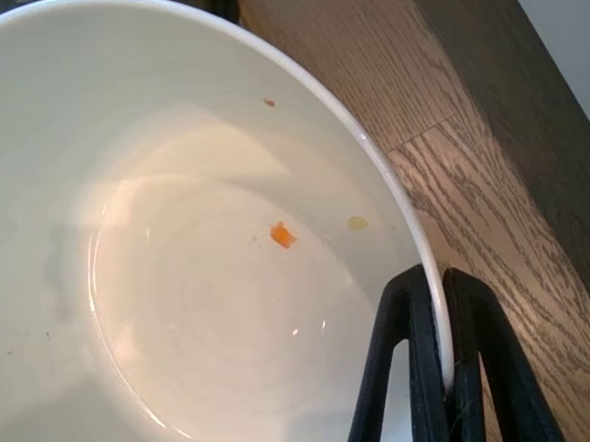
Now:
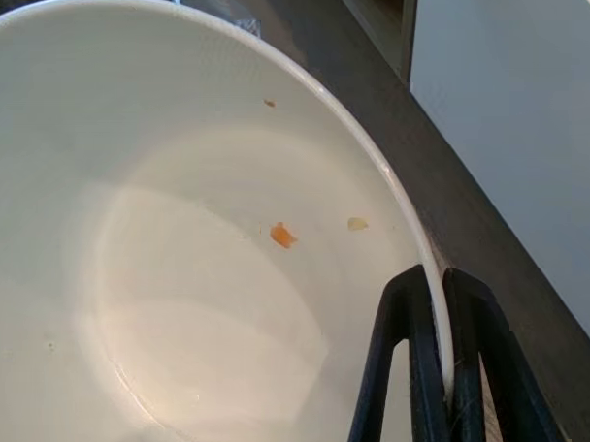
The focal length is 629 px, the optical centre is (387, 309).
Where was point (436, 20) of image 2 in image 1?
out of view
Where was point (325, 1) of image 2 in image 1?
out of view
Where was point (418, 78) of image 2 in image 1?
out of view
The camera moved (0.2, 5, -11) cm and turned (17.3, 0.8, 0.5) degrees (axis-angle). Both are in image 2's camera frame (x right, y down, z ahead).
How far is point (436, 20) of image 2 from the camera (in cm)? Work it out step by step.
In image 1: out of view, so can't triangulate
Estimated depth: about 59.8 cm
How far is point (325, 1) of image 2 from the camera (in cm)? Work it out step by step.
In image 1: out of view, so can't triangulate
Estimated depth: about 92.7 cm
